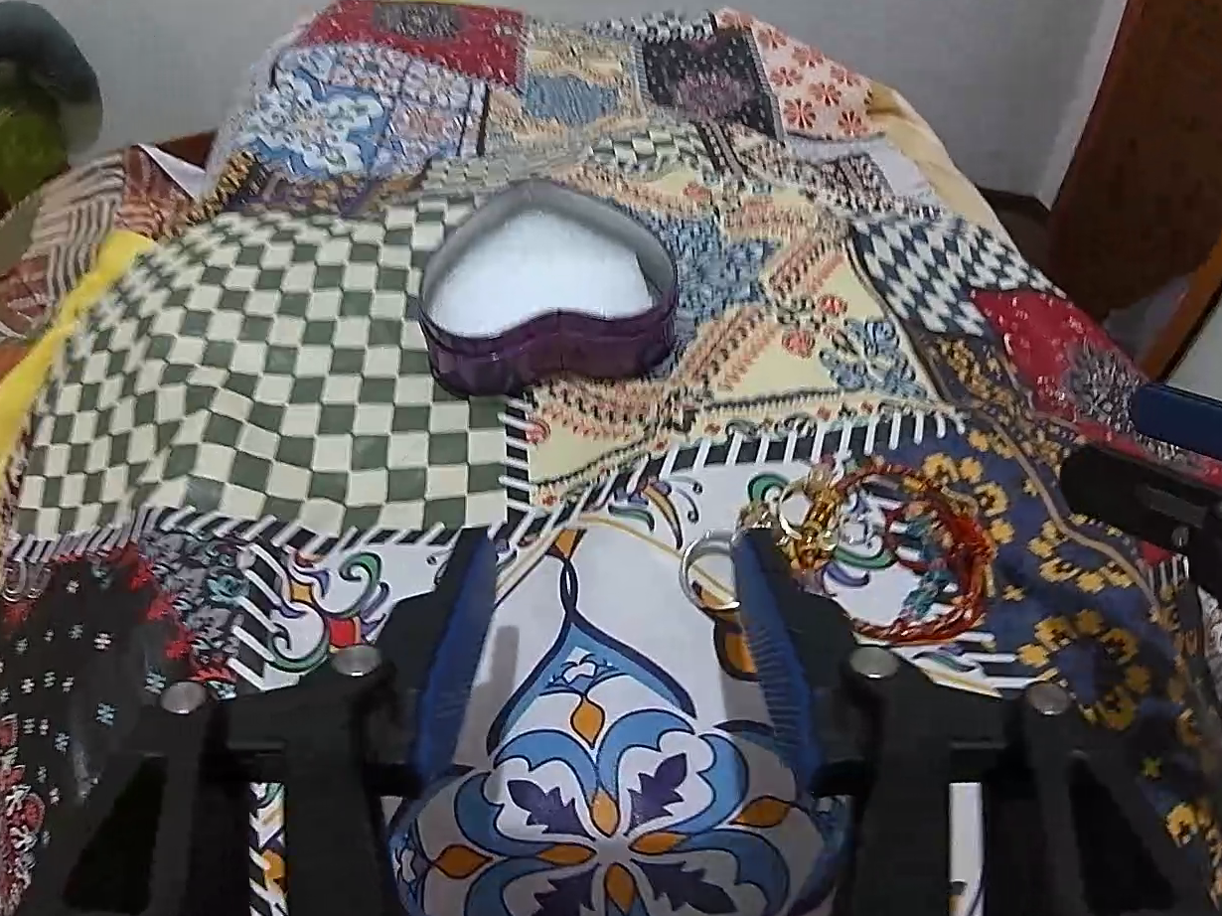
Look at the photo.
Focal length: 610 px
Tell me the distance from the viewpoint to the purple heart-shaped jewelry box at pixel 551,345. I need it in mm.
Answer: Roughly 227 mm.
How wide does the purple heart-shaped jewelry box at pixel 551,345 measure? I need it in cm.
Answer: 10.2 cm wide.
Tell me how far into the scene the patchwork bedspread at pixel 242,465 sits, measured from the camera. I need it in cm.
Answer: That's 18.6 cm.
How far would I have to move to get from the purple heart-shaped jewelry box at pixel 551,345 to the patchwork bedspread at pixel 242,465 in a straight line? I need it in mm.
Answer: I'd say 123 mm.
